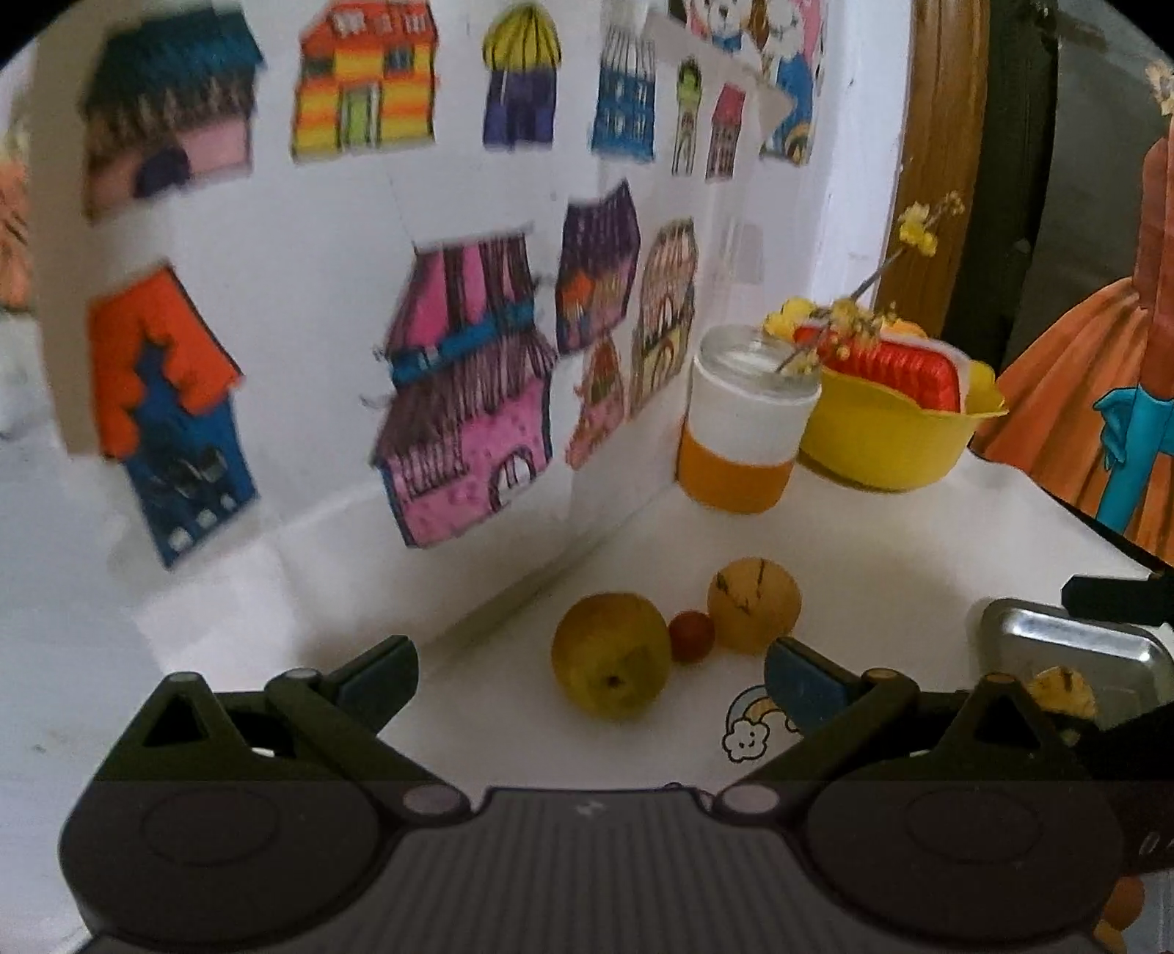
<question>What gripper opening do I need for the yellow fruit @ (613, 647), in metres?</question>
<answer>0.050 m</answer>
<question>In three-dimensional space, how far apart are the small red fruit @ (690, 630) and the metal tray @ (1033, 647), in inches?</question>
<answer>9.7 in</answer>
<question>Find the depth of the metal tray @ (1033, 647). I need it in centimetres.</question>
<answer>26.3 cm</answer>
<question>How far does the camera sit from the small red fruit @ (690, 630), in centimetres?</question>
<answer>25.7 cm</answer>
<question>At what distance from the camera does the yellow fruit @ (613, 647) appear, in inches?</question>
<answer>8.2 in</answer>
